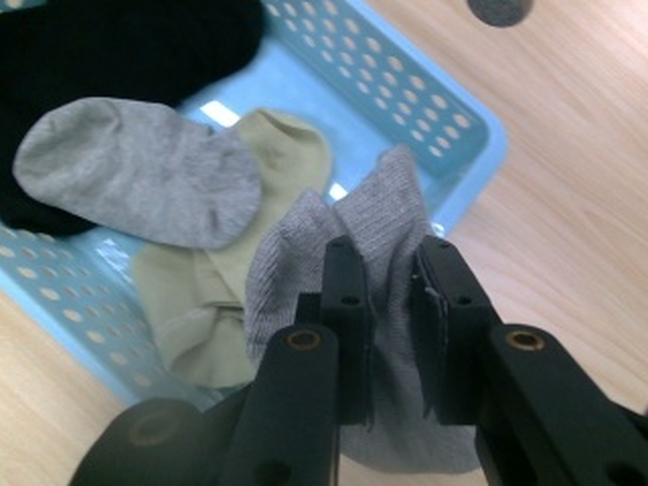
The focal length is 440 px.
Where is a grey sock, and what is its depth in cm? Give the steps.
Location: (120, 163)
Edge pixels: (28, 132), (258, 205)
Apparent size = sqrt((258 - 28)^2 + (205 - 132)^2) = 241 px
Actual size: about 13.7 cm
Distance = focal length * actual size / apparent size = 440 * 13.7 / 241 = 25.0 cm
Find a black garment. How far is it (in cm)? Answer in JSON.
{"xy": [9, 65], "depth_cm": 27.3}
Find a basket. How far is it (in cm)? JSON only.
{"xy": [337, 71], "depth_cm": 27.9}
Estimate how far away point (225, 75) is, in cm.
28.7
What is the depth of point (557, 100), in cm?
30.2
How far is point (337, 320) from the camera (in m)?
0.08
